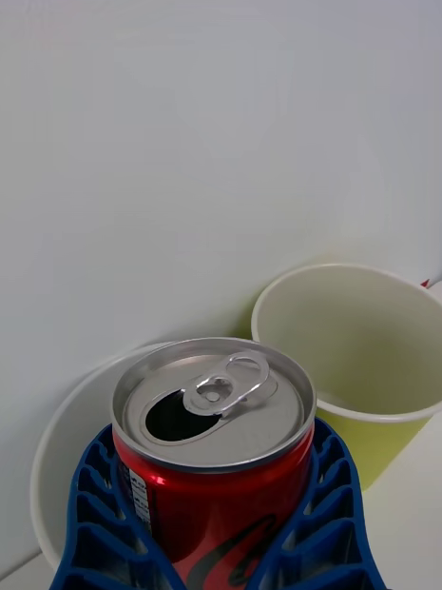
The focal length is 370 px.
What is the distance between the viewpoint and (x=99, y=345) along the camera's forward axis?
32.9 cm

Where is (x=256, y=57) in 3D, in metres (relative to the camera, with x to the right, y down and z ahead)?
(0.027, -0.180, 0.282)

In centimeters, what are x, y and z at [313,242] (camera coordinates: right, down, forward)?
(10.8, -6.2, 43.6)

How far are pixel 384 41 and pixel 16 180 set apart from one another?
0.34 meters

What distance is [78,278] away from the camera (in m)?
0.29

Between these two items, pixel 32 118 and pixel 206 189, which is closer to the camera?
pixel 32 118

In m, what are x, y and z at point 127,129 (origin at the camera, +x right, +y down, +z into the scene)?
(-0.064, -0.113, 0.254)

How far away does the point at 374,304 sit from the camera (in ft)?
1.47

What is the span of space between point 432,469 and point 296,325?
0.26 metres

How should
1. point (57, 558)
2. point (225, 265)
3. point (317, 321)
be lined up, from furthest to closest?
point (317, 321)
point (225, 265)
point (57, 558)

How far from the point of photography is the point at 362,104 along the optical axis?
368 millimetres

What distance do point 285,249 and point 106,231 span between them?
206mm

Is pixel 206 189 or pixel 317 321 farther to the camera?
pixel 317 321

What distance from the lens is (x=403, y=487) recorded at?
0.47 m

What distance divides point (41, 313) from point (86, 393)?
90 millimetres

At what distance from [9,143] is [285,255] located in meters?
0.28

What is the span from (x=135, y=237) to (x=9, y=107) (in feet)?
0.39

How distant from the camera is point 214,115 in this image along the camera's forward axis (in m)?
0.28

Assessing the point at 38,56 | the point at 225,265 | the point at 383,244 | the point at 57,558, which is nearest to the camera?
the point at 38,56

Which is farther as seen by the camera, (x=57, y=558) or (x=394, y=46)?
(x=394, y=46)

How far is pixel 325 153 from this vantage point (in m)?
0.37

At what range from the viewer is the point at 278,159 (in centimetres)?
34.2

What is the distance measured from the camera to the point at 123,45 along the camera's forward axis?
0.23m
